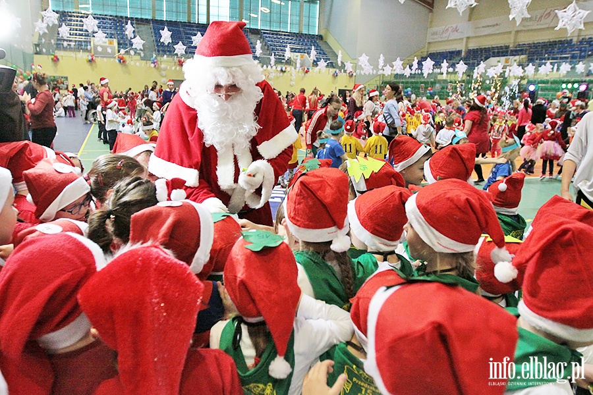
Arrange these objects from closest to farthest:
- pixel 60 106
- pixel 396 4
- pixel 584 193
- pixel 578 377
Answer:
pixel 578 377, pixel 584 193, pixel 60 106, pixel 396 4

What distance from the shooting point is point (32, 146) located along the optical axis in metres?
2.51

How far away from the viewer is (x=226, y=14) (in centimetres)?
2597

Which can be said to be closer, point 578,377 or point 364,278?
point 578,377

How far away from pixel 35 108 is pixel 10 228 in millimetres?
4968

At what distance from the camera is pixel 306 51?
26.0m

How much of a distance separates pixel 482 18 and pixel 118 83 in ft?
64.5

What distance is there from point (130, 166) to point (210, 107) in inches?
23.9

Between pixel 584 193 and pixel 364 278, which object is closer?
pixel 364 278

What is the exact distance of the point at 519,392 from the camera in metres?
1.06

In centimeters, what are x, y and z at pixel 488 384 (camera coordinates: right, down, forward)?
(40, 39, 84)

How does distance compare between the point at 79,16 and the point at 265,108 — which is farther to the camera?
the point at 79,16

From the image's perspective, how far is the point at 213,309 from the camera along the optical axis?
136 centimetres

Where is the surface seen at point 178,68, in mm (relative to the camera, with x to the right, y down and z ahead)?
(-6112, -6729, 21234)

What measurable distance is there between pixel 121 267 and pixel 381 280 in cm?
67

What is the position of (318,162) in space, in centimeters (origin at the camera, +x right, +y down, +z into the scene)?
(15, -23, 269)

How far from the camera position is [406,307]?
884 mm

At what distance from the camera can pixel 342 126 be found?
19.9 ft

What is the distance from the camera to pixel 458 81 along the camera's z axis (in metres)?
19.9

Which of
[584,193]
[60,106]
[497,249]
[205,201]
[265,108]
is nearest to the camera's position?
[497,249]

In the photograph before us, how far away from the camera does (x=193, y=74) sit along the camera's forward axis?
2428mm

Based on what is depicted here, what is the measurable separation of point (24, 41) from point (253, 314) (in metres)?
17.2

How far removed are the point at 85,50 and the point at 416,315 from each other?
75.5 feet
